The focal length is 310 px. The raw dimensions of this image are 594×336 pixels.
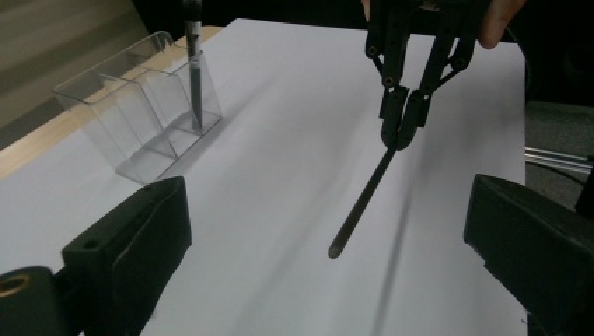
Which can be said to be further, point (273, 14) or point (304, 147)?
point (273, 14)

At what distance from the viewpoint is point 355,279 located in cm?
22.2

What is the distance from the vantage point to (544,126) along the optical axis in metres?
1.353

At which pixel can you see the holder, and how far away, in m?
[133, 119], 0.267 m

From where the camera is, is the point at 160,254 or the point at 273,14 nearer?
the point at 160,254

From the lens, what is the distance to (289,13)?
1026mm

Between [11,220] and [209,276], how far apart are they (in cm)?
21.6

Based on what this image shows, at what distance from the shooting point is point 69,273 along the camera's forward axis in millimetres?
57

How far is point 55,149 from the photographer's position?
0.361 m

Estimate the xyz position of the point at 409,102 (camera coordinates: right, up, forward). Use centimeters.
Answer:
(7.4, 4.3, 20.0)

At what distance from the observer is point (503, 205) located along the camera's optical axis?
79mm

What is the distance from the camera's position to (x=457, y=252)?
229 mm

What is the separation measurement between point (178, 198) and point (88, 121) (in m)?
0.232

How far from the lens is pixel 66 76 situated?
134.7 centimetres

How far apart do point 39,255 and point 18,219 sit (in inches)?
2.42

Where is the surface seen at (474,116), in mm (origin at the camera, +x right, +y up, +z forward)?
(197, 58, 337)

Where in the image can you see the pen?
(360,206)

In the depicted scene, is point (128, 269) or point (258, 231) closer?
point (128, 269)

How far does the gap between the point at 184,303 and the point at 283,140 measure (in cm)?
18.7
